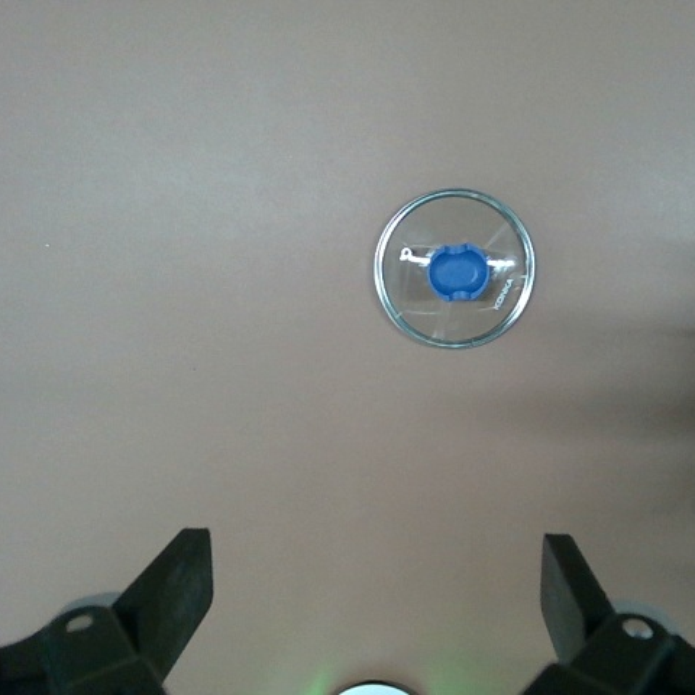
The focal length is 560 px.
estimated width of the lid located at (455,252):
0.17m.
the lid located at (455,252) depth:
0.55m.
